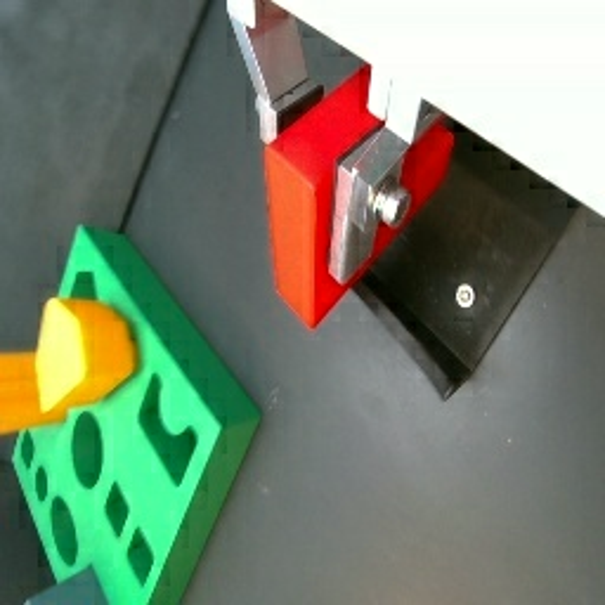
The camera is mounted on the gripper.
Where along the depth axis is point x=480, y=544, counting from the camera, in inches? Point x=480, y=544 lies at roughly 8.4 in from the camera.
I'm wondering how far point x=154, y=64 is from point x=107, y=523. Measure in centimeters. Point x=107, y=523 and point x=154, y=64 sit about 31.8 cm from each other.
